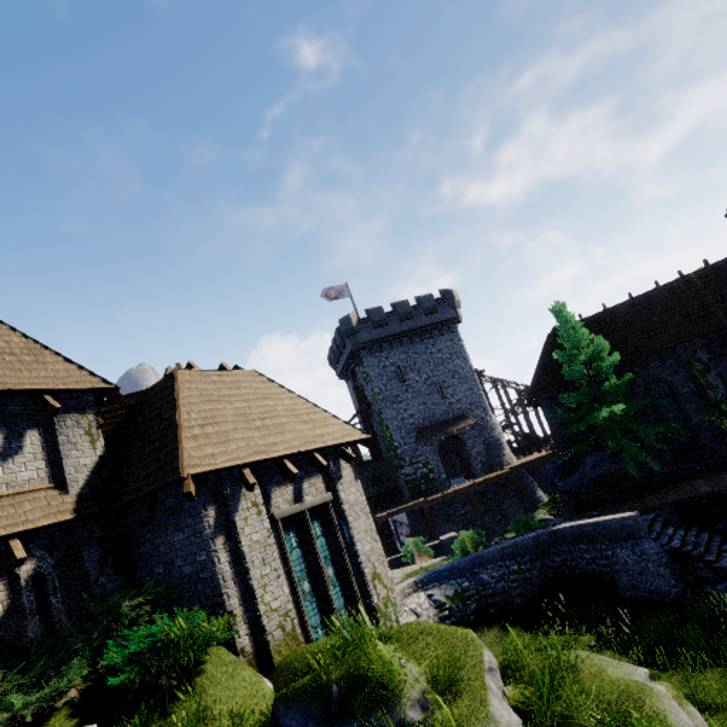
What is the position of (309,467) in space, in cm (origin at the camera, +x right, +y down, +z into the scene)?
(-153, 299, 1268)

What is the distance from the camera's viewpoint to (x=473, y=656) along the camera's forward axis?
6631 millimetres

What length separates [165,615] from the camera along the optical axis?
8.25m

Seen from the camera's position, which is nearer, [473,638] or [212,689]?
[473,638]

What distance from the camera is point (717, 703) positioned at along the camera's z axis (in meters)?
9.08

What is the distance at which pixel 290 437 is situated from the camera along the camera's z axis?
1228cm

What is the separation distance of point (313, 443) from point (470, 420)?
29.8 meters

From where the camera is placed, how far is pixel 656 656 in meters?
10.9

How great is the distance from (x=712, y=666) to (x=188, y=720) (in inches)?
458

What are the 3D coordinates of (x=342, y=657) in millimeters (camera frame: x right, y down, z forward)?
(-356, 4929, 7295)

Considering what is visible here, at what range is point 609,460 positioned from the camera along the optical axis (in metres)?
20.8

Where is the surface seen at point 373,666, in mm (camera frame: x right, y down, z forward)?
(144, 4425, 6364)

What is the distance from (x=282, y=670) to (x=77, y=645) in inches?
160

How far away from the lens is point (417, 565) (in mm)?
21622

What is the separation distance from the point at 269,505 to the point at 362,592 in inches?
154

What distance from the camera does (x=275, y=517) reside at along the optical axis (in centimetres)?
1076

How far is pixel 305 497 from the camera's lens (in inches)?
475

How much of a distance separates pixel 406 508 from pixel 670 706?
28.9 metres

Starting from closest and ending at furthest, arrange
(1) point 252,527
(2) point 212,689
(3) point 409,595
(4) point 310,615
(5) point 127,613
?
1. (2) point 212,689
2. (5) point 127,613
3. (1) point 252,527
4. (4) point 310,615
5. (3) point 409,595

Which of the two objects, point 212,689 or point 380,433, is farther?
point 380,433

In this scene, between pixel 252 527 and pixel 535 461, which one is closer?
pixel 252 527

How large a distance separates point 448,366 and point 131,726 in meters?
37.5

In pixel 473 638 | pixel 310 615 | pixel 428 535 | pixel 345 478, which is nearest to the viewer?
pixel 473 638
